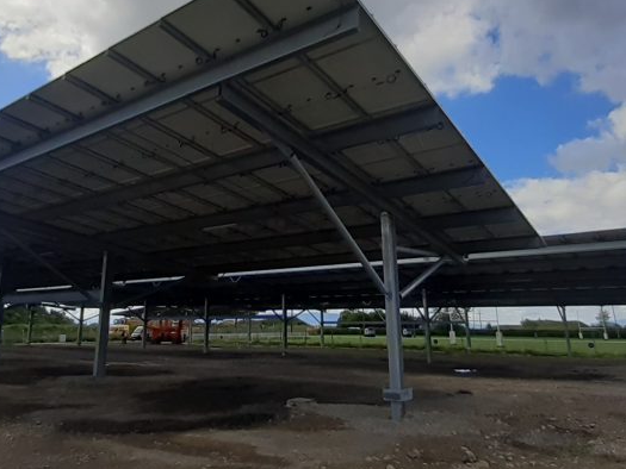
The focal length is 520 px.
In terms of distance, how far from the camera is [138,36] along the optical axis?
7.29 metres

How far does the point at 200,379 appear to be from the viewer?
1946cm

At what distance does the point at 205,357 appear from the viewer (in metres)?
34.0

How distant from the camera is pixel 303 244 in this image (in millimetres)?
18417

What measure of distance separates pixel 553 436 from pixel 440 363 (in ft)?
69.7

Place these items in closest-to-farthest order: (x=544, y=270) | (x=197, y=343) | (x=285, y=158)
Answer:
(x=285, y=158)
(x=544, y=270)
(x=197, y=343)

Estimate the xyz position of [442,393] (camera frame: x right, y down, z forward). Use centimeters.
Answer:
(370, 457, 1630)

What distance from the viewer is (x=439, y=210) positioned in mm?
14110

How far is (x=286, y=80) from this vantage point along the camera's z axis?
8.16 meters

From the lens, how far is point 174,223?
16840 mm

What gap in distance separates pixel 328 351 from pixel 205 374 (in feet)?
79.1

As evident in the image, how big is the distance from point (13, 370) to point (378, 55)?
21.5 meters

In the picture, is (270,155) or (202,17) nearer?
(202,17)

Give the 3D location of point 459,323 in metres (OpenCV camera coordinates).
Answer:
(13.23, 7.89, 50.95)

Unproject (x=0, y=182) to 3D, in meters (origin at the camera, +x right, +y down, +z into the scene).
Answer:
(-8.63, -1.45, 13.20)

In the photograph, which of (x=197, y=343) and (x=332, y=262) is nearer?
(x=332, y=262)

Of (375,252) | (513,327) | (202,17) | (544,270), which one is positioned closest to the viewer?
(202,17)

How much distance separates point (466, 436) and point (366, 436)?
1.82m

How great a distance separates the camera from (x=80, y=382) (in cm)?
1749

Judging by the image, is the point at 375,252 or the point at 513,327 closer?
the point at 375,252

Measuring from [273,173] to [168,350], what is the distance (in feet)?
120

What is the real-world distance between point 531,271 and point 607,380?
554 cm

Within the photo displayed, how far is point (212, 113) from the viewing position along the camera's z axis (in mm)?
9452
